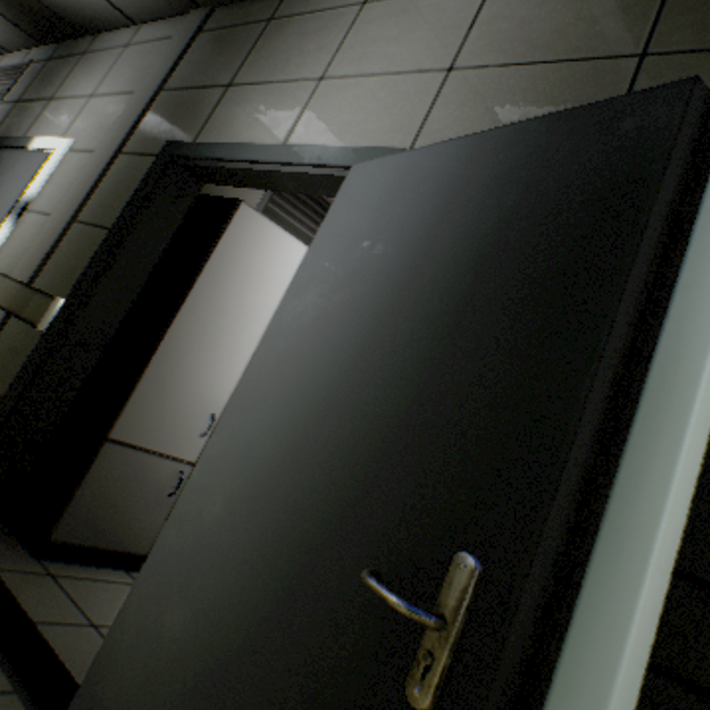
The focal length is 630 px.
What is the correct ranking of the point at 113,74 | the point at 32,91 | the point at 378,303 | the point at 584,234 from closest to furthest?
the point at 584,234 < the point at 378,303 < the point at 113,74 < the point at 32,91

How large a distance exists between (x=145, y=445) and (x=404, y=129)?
2.40 metres

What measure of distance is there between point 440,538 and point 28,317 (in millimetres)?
3157

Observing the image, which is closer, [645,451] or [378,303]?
[645,451]

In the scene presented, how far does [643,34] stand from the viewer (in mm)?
1805

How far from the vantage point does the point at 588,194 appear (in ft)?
3.93

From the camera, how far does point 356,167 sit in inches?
89.9

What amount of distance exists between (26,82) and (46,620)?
509cm

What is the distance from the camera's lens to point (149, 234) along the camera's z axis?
351cm

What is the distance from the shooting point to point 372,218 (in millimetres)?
1978

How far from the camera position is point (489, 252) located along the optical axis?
55.0 inches

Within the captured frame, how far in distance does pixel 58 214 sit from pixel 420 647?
3.81 m

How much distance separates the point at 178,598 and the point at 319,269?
100 centimetres

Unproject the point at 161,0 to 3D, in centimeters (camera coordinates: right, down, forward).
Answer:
(-136, -252, 438)

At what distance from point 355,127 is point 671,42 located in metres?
1.32

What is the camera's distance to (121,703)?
1905 millimetres

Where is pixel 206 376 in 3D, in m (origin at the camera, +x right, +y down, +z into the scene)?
(-0.84, 0.09, 4.02)

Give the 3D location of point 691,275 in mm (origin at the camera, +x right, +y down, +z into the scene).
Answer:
(424, -98, 736)

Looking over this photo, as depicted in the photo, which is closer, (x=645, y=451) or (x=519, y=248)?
(x=645, y=451)

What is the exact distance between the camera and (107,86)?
15.6ft

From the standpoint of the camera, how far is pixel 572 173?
49.8 inches

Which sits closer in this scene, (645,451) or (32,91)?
(645,451)

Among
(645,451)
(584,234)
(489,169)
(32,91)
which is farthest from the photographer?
(32,91)
